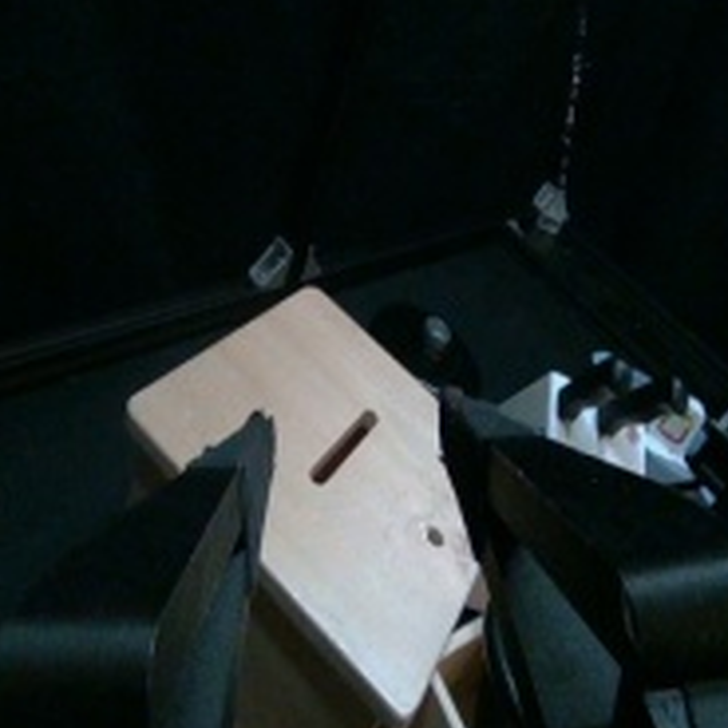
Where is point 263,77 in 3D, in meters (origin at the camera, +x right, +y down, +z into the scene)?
(-0.074, -0.158, 0.448)

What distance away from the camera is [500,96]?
0.705 meters

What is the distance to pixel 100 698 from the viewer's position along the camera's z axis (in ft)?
0.206

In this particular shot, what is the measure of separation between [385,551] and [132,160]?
265 mm

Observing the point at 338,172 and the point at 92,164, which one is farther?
the point at 338,172

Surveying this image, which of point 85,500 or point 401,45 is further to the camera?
point 401,45

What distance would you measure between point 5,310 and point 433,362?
1.177 ft

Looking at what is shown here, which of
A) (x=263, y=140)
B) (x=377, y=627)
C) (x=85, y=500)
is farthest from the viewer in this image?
(x=263, y=140)

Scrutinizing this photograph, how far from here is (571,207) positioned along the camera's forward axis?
3.179ft

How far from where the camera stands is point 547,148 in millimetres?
873

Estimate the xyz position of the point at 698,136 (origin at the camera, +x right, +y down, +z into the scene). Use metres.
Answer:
(0.449, -0.229, 0.831)

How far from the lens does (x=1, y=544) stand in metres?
0.341

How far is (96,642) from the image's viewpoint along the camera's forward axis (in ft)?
0.207

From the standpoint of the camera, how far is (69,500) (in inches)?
14.66

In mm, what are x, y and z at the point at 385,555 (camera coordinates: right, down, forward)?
(9, 62, 270)

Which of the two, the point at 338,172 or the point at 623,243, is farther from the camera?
the point at 623,243

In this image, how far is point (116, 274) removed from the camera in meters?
0.442

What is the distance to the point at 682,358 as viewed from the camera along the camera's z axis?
859mm

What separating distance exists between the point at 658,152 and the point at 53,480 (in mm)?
828

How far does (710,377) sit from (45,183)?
83.2 centimetres

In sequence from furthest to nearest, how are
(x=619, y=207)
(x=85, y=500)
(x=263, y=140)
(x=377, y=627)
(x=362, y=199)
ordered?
1. (x=619, y=207)
2. (x=362, y=199)
3. (x=263, y=140)
4. (x=85, y=500)
5. (x=377, y=627)

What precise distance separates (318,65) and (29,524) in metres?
0.318

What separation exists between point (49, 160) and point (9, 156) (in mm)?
23
